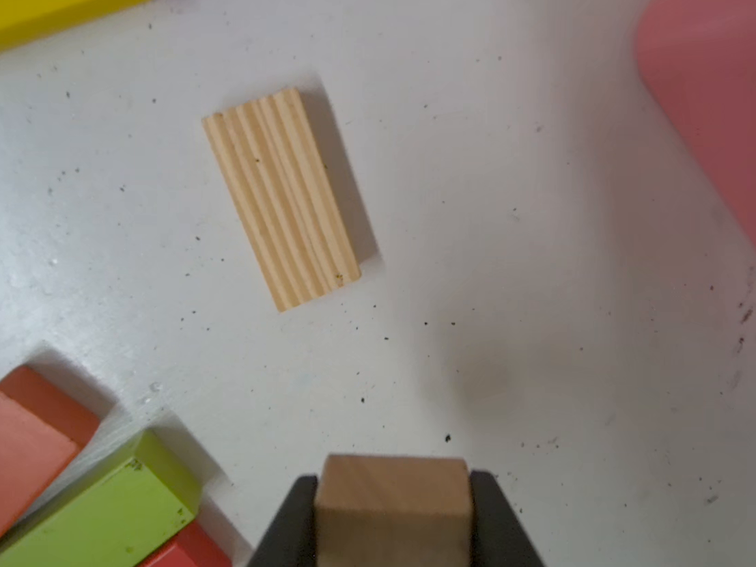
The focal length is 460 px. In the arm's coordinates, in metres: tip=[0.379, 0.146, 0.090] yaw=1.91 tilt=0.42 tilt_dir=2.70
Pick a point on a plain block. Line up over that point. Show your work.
Plain block: pixel (394, 551)
Spot straight below the gripper: (389, 504)
Error right in the image ≈ -0.003 m
Error up in the image ≈ 0.002 m
Image right, in the arm's axes = (cos(yaw), sin(yaw)) = (cos(1.91), sin(1.91)) = (-0.333, 0.943)
Image up, in the arm's axes = (-sin(yaw), cos(yaw)) = (-0.943, -0.333)
Move = error right × image right + error up × image up = -0.003 × (-0.333, 0.943) + 0.002 × (-0.943, -0.333) = (-0.001, -0.003) m
New position = tip + move = (0.379, 0.146) + (-0.001, -0.003) = (0.378, 0.143) m
Distance to move = √((-0.001)² + (-0.003)²) = 0.003 m
Lined up before the move (within 0.02 m)? 0.003 < 0.02, so yes
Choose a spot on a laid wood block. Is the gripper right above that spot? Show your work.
Laid wood block: pixel (283, 199)
Spot straight below the gripper: (389, 504)
Error right in the image ≈ -0.015 m
Error up in the image ≈ 0.053 m
Image right, in the arm's axes = (cos(yaw), sin(yaw)) = (cos(1.91), sin(1.91)) = (-0.333, 0.943)
Image up, in the arm's axes = (-sin(yaw), cos(yaw)) = (-0.943, -0.333)
Move = error right × image right + error up × image up = -0.015 × (-0.333, 0.943) + 0.053 × (-0.943, -0.333) = (-0.045, -0.032) m
New position = tip + move = (0.379, 0.146) + (-0.045, -0.032) = (0.334, 0.114) m
Distance to move = √((-0.045)² + (-0.032)²) = 0.055 m
Lined up (within 0.02 m)? 0.055 ≥ 0.02, so no
